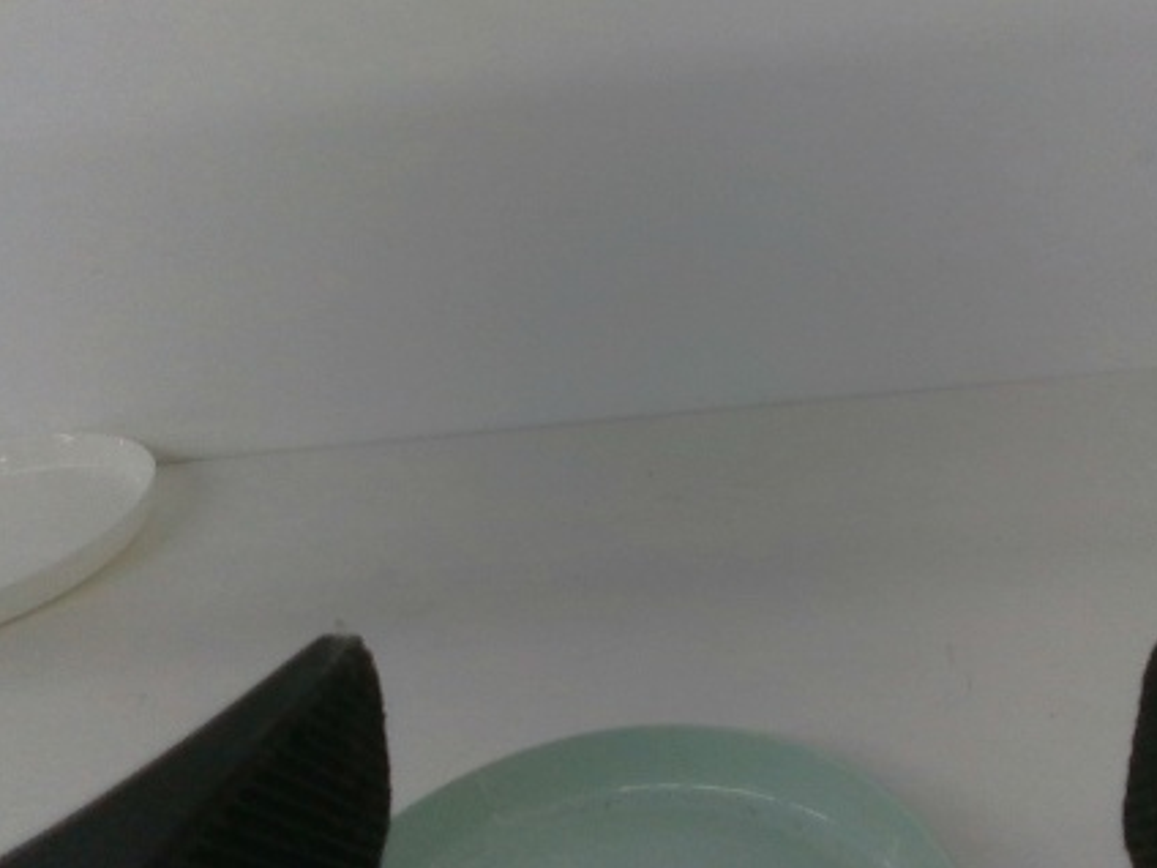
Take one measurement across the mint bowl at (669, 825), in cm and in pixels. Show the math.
Actual size ≈ 14.9 cm
Edges: (407, 809), (907, 809)
Apparent size = 907 - 407 = 500 px
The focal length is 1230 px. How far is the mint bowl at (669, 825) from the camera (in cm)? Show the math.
Depth = focal length · actual size / apparent size = 1230 · 14.9 / 500 = 36.7 cm
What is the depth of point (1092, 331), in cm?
64.0
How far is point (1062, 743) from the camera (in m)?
0.394
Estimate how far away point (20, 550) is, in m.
0.607
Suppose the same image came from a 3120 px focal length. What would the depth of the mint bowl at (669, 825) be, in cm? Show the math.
Depth = focal length · actual size / apparent size = 3120 · 14.9 / 500 = 93.0 cm
